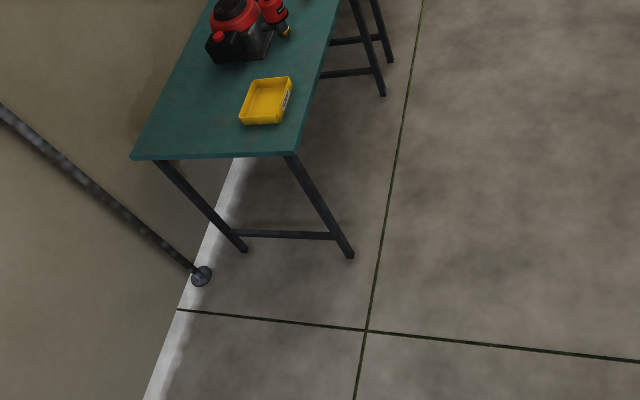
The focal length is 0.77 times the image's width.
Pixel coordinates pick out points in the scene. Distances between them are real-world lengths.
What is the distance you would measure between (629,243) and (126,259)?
188.8cm

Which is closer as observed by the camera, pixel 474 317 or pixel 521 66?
pixel 474 317

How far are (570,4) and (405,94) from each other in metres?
0.953

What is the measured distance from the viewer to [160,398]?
2079 mm

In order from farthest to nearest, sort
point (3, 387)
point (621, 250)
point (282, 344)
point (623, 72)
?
1. point (623, 72)
2. point (282, 344)
3. point (621, 250)
4. point (3, 387)

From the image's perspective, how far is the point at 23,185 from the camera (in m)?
1.550

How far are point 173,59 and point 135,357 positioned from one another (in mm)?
1274

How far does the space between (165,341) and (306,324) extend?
66.9 centimetres

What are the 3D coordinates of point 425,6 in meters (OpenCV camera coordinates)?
(0.618, -1.134, 2.911)

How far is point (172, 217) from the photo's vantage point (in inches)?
86.51

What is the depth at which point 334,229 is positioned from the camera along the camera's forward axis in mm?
1939

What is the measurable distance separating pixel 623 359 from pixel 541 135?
38.35 inches

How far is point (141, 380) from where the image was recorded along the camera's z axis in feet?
6.653

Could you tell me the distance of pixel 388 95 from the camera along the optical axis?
8.567 feet

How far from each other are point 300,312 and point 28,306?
0.994m

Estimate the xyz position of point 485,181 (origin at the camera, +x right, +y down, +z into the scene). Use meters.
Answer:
(0.712, -0.080, 2.137)

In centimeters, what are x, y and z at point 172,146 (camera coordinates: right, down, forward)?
(-50.0, -18.1, 168.4)

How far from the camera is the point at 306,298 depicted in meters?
2.111

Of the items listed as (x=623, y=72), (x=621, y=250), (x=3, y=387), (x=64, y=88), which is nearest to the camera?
(x=3, y=387)

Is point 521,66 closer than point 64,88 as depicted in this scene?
No

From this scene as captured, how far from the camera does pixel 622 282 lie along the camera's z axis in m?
1.736

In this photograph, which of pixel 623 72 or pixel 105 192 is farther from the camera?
pixel 623 72

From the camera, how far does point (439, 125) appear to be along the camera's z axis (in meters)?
2.388
